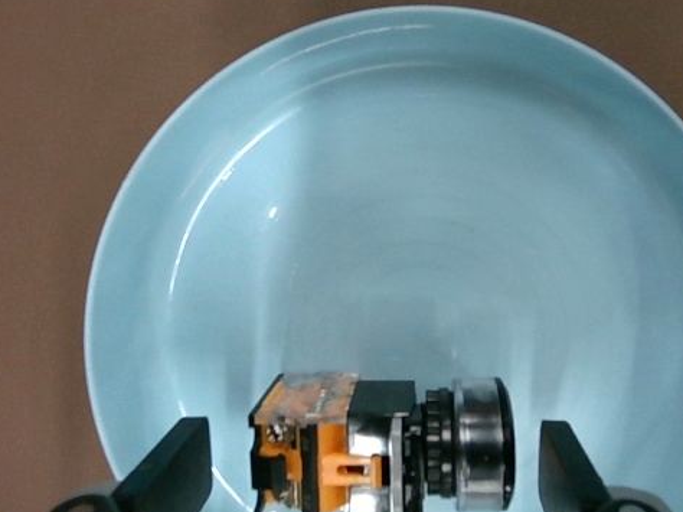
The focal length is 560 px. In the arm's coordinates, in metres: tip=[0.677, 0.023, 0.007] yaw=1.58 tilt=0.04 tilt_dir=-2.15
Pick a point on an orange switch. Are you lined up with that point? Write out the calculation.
Orange switch: pixel (375, 449)
Spot straight below the gripper: (374, 451)
Gap right in the picture ~ 0.004 m
Gap up in the picture ~ 0.014 m
Picture right, in the arm's axes = (cos(yaw), sin(yaw)) = (cos(1.58), sin(1.58)) = (-0.009, 1.000)
Picture up, in the arm's axes = (-sin(yaw), cos(yaw)) = (-1.000, -0.009)
Move = gap right * picture right + gap up * picture up = 0.004 * (-0.009, 1.000) + 0.014 * (-1.000, -0.009) = (-0.014, 0.004) m
Target = tip + move = (0.677, 0.023) + (-0.014, 0.004) = (0.663, 0.027) m
Length of the move = sqrt((-0.014)**2 + 0.004**2) = 0.015 m
Lined up (within 0.02 m)? 0.015 < 0.02, so yes
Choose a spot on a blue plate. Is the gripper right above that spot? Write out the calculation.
Blue plate: pixel (420, 176)
Spot straight below the gripper: (374, 451)
Gap right in the picture ~ 0.016 m
Gap up in the picture ~ 0.080 m
Picture right, in the arm's axes = (cos(yaw), sin(yaw)) = (cos(1.58), sin(1.58)) = (-0.009, 1.000)
Picture up, in the arm's axes = (-sin(yaw), cos(yaw)) = (-1.000, -0.009)
Move = gap right * picture right + gap up * picture up = 0.016 * (-0.009, 1.000) + 0.080 * (-1.000, -0.009) = (-0.080, 0.015) m
Target = tip + move = (0.677, 0.023) + (-0.080, 0.015) = (0.597, 0.038) m
Length of the move = sqrt((-0.080)**2 + 0.015**2) = 0.081 m
Lined up (within 0.02 m)? 0.081 >= 0.02, so no
